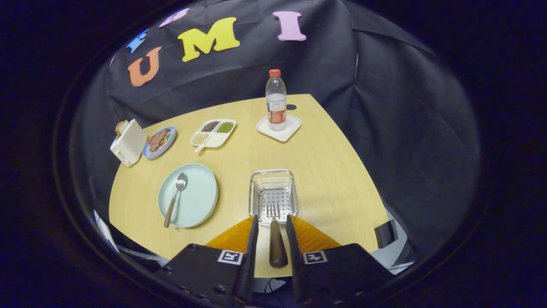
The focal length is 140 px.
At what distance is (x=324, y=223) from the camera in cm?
25.0

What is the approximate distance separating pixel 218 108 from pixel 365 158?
101.9cm

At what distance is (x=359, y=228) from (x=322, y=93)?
0.88 metres

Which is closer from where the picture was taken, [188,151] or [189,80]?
[188,151]

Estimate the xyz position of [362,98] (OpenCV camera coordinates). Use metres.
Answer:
(0.545, -0.432, 0.682)

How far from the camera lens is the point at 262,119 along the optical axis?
0.50 meters

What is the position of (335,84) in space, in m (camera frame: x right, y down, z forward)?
(0.380, -0.544, 0.719)

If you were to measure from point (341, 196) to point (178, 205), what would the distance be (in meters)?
0.43

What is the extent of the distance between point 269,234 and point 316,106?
1.971 ft

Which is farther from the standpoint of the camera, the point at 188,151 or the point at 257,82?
the point at 257,82

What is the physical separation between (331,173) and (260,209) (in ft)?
0.67

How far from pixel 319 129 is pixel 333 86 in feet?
1.79

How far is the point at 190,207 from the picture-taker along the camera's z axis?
0.28 meters

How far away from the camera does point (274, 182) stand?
1.041ft

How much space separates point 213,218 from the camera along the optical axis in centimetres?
26.8

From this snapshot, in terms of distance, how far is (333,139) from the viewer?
0.43 metres

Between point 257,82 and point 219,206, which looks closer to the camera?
point 219,206

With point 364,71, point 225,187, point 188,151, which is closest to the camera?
point 225,187

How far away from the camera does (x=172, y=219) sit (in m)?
0.24

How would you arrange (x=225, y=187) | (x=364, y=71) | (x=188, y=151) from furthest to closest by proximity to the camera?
(x=364, y=71), (x=188, y=151), (x=225, y=187)

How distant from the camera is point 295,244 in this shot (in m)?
0.08

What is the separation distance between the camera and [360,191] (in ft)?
0.96

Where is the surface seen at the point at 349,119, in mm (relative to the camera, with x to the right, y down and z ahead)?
(532, -323, 885)
